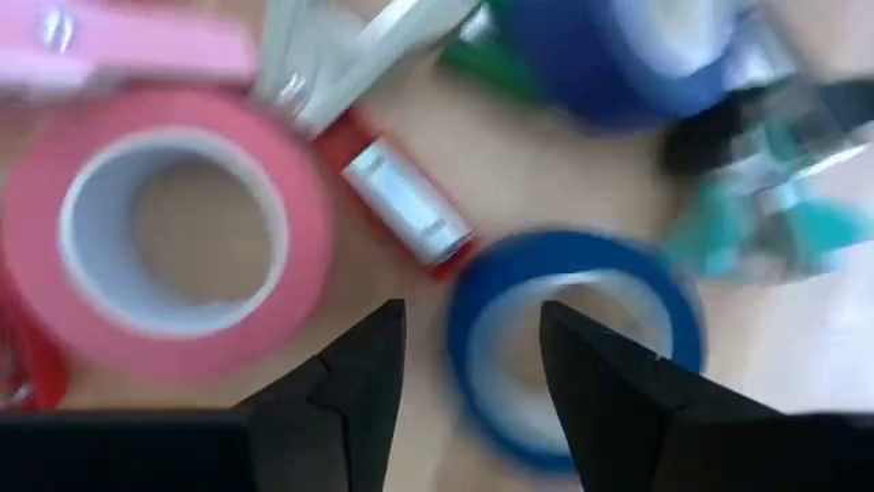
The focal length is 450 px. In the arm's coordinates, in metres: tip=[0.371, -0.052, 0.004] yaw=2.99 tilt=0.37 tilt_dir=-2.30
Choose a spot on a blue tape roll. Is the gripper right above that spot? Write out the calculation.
Blue tape roll: at (602, 47)
Spot straight below the gripper: (478, 321)
Gap right in the picture ≈ 0.023 m
Gap up in the picture ≈ 0.061 m
Picture right, in the arm's axes = (cos(yaw), sin(yaw)) = (cos(2.99), sin(2.99)) = (-0.989, 0.151)
Picture up, in the arm's axes = (-sin(yaw), cos(yaw)) = (-0.151, -0.989)
Move = gap right * picture right + gap up * picture up = 0.023 * (-0.989, 0.151) + 0.061 * (-0.151, -0.989) = (-0.032, -0.057) m
Target = tip + move = (0.371, -0.052) + (-0.032, -0.057) = (0.339, -0.109) m
Length of the move = sqrt((-0.032)^2 + (-0.057)^2) = 0.065 m
Lined up (within 0.02 m)? 0.065 >= 0.02, so no
